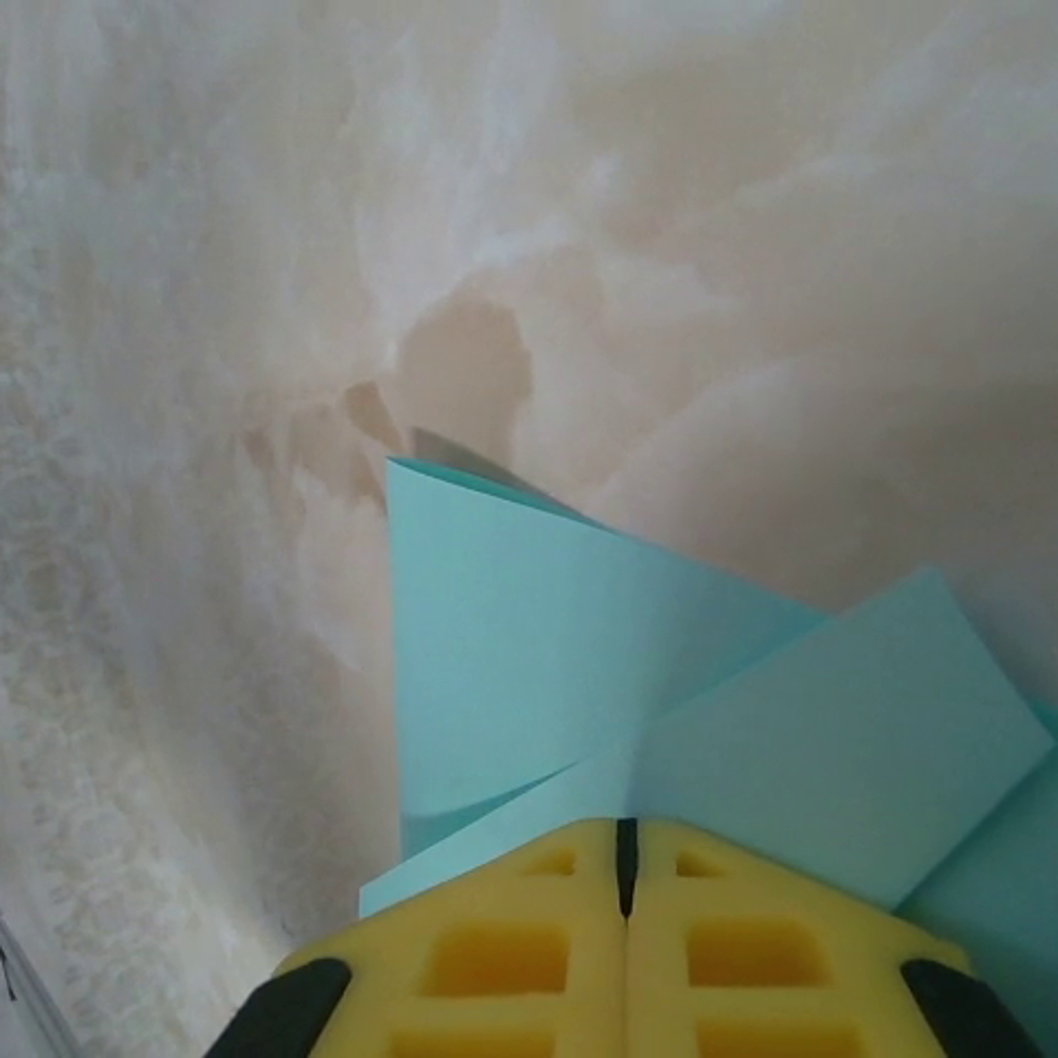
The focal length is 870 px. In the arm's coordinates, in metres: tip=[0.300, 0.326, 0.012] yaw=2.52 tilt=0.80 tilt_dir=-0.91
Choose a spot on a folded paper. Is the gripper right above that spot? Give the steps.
Folded paper: pixel (560, 640)
Where the gripper would land: (648, 856)
Offset right in the picture ≈ -0.011 m
Offset up in the picture ≈ 0.023 m
Picture right, in the arm's axes = (cos(yaw), sin(yaw)) = (cos(2.52), sin(2.52)) = (-0.813, 0.582)
Picture up, in the arm's axes = (-sin(yaw), cos(yaw)) = (-0.582, -0.813)
Move = offset right × picture right + offset up × picture up = -0.011 × (-0.813, 0.582) + 0.023 × (-0.582, -0.813) = (-0.004, -0.025) m
Target = tip + move = (0.300, 0.326) + (-0.004, -0.025) = (0.296, 0.301) m
Length of the move = √((-0.004)² + (-0.025)²) = 0.025 m
Lined up (within 0.02 m)? 0.025 ≥ 0.02, so no
